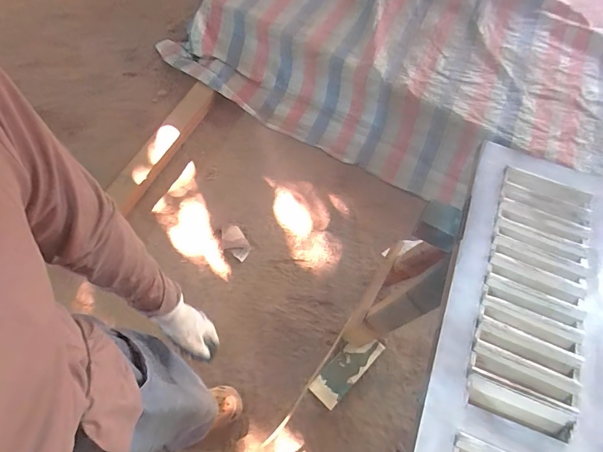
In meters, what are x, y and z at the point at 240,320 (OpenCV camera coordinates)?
(-0.213, 0.331, 1.338)

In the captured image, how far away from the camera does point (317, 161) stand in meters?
1.680

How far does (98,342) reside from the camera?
0.451 m

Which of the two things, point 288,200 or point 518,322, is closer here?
point 518,322

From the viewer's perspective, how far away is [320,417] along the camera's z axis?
1.226 meters

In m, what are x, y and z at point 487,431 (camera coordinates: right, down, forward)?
(0.284, 0.314, 0.589)

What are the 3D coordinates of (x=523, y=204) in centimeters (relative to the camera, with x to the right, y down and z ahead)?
(43.8, -4.3, 76.2)

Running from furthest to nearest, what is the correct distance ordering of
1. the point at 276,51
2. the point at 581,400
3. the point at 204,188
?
the point at 276,51 > the point at 204,188 > the point at 581,400

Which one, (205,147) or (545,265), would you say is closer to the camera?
(545,265)

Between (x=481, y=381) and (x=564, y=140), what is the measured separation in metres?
1.332

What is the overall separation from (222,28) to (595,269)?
5.411ft

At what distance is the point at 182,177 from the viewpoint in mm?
1554

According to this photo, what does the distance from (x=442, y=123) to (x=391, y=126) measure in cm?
22.7

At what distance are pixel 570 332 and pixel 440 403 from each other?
0.265 meters

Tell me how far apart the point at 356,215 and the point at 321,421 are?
76.6 cm

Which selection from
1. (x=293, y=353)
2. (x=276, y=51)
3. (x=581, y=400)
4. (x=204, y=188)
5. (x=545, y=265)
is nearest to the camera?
(x=581, y=400)

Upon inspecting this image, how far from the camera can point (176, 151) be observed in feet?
5.426

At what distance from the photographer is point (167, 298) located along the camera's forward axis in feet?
1.787

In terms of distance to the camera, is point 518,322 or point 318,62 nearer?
point 518,322

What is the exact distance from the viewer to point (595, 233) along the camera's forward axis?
75.1 centimetres

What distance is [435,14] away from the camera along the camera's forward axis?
1.821 m

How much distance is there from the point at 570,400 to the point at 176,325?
62.7cm

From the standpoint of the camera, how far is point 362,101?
173.2 cm
